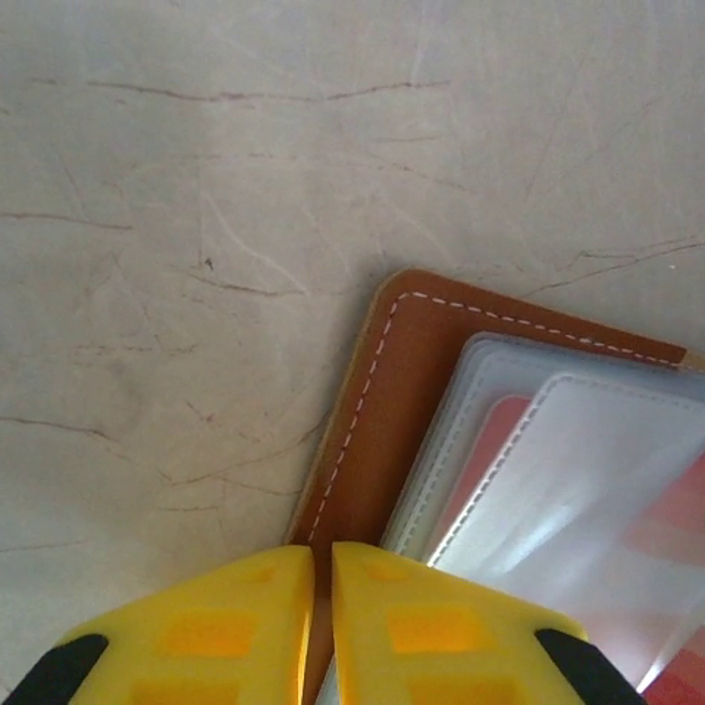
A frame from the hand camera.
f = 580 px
Question: Before grasping the stitched brown cover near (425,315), what lateral and vertical alignment move is needed (metres)?
Answer: 0.015 metres to the right and 0.041 metres up.

